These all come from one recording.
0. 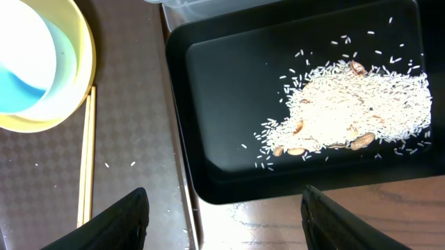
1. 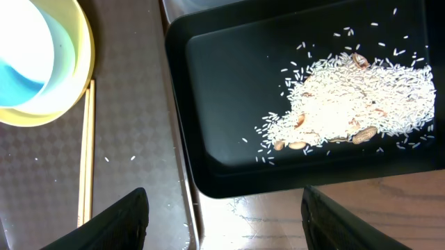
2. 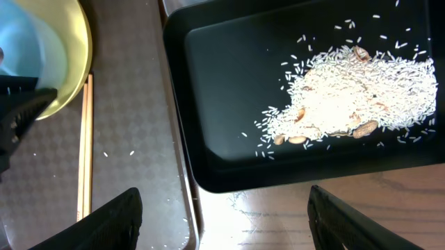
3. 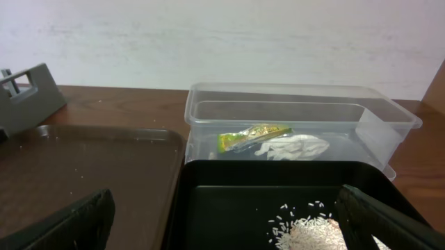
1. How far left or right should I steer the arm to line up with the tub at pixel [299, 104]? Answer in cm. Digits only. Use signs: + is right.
13.9
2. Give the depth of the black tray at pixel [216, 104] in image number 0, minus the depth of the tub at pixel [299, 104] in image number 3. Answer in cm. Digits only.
-14.0
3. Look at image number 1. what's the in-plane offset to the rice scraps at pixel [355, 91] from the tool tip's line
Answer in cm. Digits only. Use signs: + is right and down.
14.3, -0.4
